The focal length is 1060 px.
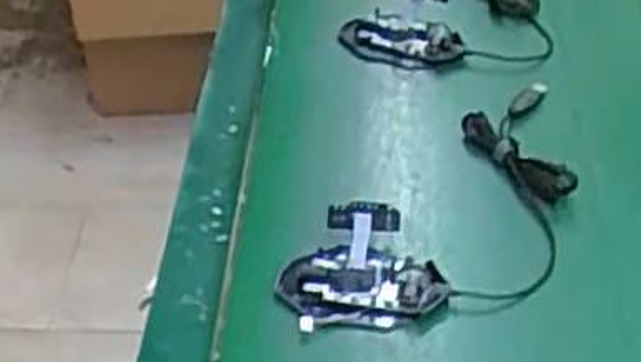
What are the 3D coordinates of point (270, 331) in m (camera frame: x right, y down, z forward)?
(-0.034, 0.102, 0.729)

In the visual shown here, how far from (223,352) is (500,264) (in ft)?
0.67

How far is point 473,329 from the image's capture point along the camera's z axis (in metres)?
0.72

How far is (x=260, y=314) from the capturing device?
73.6cm

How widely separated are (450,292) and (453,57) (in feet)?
0.89

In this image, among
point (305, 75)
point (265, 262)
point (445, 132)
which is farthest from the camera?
point (305, 75)

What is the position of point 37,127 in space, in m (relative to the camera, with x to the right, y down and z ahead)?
(-0.512, -0.097, 1.960)

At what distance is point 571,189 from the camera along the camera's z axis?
0.80m

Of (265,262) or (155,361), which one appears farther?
(265,262)

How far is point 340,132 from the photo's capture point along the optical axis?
0.91 meters

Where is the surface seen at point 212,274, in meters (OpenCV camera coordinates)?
(-0.077, 0.066, 0.764)

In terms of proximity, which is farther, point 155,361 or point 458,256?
point 458,256

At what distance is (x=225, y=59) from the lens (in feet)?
3.10

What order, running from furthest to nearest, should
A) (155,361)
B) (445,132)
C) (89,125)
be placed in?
1. (89,125)
2. (445,132)
3. (155,361)

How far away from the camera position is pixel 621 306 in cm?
72.2

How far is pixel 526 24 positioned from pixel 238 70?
0.887 feet

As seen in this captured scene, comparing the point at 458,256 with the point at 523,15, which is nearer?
the point at 458,256

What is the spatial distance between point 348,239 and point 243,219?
10.6 centimetres

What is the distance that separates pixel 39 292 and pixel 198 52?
1.641ft

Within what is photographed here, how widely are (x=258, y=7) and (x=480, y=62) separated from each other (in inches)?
8.40

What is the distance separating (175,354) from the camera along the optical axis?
706 millimetres

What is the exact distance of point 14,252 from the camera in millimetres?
1737

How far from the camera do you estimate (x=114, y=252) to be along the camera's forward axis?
1726mm
